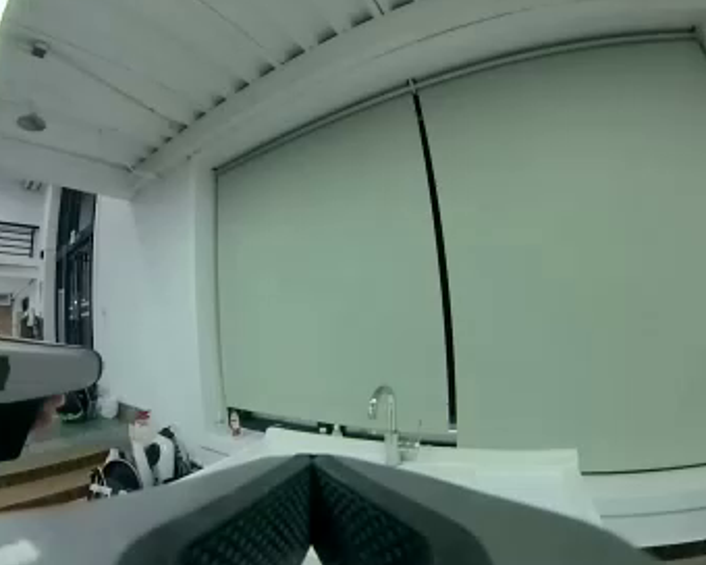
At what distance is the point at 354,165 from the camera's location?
5.877ft

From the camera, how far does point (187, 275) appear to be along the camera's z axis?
2.14 metres

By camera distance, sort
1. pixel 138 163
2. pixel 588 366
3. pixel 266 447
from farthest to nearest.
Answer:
pixel 138 163 → pixel 588 366 → pixel 266 447

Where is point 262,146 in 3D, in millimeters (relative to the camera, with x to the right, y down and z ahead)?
(-640, -1003, 2129)

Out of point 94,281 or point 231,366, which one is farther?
point 94,281

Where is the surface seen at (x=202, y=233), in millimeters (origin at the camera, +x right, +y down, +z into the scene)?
(-1142, -388, 2207)

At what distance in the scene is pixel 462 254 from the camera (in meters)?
1.48

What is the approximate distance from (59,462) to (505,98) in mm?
3628

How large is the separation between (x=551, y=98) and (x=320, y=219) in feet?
4.58

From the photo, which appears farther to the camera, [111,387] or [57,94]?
[111,387]

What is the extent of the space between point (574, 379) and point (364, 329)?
1.04m

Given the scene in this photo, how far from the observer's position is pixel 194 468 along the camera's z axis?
196.2 centimetres

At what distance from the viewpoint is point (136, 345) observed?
245.4 centimetres

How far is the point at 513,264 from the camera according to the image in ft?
4.46

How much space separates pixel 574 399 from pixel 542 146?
1.15m

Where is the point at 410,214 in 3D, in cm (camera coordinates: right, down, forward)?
(29.9, -35.2, 161.6)

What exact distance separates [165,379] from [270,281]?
1.30 m

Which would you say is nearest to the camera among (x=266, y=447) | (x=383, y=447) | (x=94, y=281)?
(x=383, y=447)

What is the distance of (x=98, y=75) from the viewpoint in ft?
4.51

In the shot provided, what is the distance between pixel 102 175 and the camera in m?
2.33

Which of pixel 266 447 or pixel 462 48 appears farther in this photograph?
pixel 462 48

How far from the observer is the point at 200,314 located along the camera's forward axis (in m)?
2.12

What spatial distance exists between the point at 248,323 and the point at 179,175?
4.550 feet
